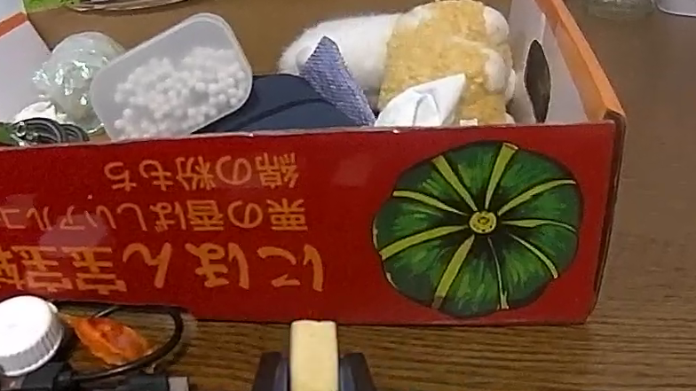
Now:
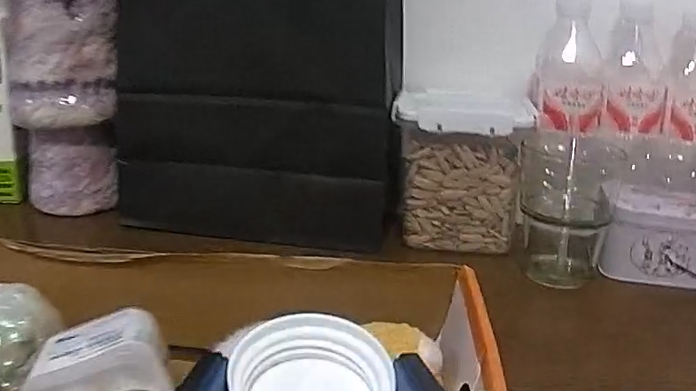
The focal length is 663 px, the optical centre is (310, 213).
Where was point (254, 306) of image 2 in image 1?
[320, 13]
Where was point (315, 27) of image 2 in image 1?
out of view
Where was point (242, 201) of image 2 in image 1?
out of view
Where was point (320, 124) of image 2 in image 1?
out of view
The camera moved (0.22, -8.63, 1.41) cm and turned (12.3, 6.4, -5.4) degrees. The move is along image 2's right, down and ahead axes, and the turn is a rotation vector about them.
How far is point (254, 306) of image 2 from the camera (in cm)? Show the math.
Match in image 1: (320, 13)
Lens distortion: small
Without the rotation = (320, 13) rotated by (-12.3, -6.4, 5.4) degrees = (258, 159)
Parallax in y = 159 - 306 = -147 px
Pixels from centre = 159 - 213 = -54 px
Depth = (focal length * move down - pixels from centre * move ahead) / parallax = (663 * (-8.63) - (-54) * 1.41) / (-147) = (-5721.69 - (-76.14)) / (-147) = -5645.55 / (-147) = 38.4 cm
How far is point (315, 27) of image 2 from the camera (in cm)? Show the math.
Match in image 1: out of view, so can't triangulate
Depth ≈ 53.3 cm
